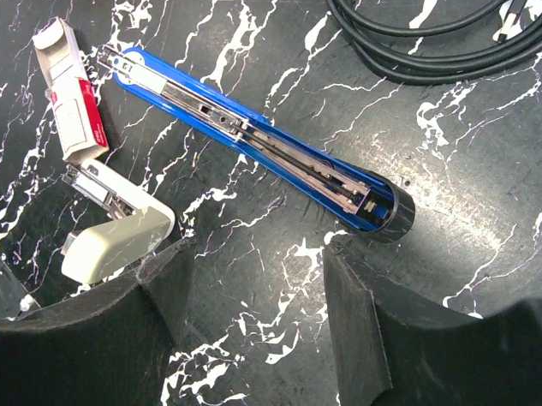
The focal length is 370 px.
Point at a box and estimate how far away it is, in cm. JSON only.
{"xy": [81, 135], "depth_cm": 31.0}
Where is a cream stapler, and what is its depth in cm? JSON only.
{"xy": [99, 249], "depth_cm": 19.3}
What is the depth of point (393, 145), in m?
0.252
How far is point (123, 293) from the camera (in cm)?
8.9
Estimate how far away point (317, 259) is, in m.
0.267
